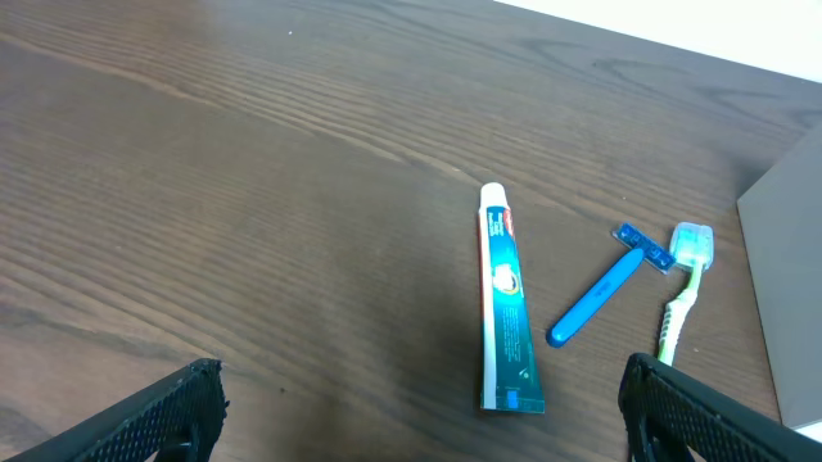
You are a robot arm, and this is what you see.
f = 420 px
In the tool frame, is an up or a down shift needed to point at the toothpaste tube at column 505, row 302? Down.
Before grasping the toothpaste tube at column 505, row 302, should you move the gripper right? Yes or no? Yes.
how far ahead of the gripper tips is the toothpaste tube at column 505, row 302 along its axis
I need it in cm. 12.1 centimeters.
